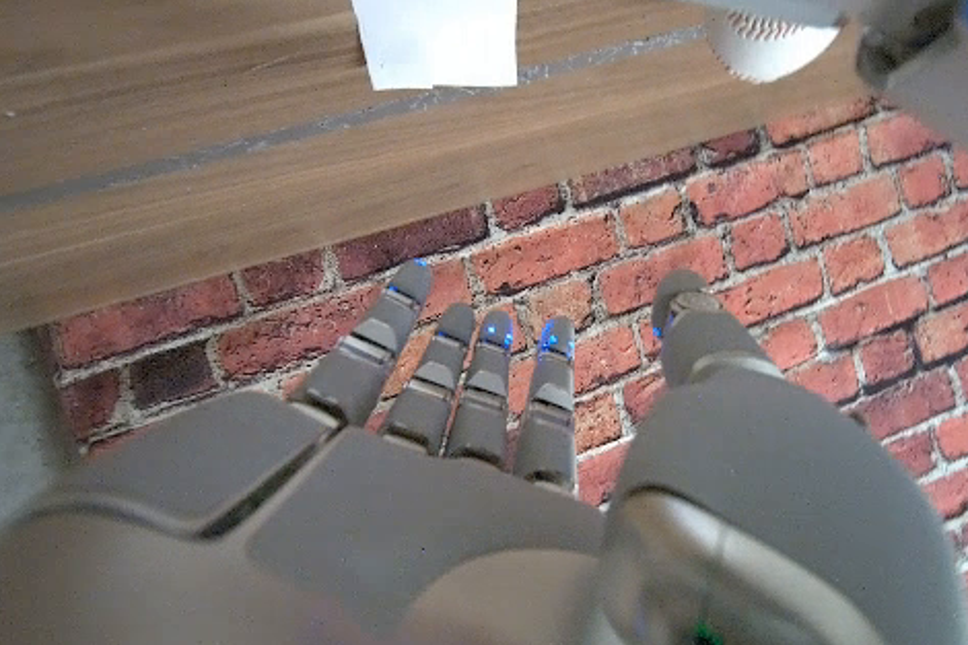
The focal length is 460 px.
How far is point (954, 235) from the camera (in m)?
0.68
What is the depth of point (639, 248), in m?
0.59
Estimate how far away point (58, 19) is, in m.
0.17
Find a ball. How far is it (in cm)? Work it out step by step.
Position in the image: (775, 42)
Edges: (710, 41), (814, 59)
Size in the image = sqrt((814 - 710)**2 + (59 - 41)**2) = 106 px
True size ~ 5.4 cm
Distance from the camera = focal length * true size / size in the image = 460 * 5.4 / 106 = 23.4 cm
